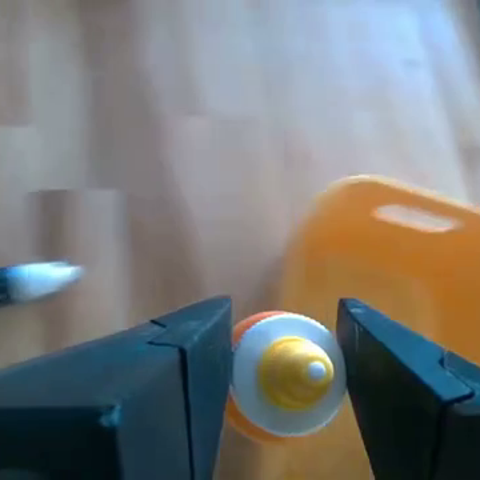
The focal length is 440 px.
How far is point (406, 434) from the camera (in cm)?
7.0
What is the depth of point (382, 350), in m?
0.08
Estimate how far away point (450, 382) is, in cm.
6.4
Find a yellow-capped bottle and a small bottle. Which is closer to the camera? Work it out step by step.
Yellow-capped bottle: at (280, 376), depth ≈ 9.0 cm
Small bottle: at (15, 283), depth ≈ 20.3 cm
Compare the depths: 9.0 < 20.3
Closer: yellow-capped bottle
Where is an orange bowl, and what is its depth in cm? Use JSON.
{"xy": [416, 288], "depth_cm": 29.2}
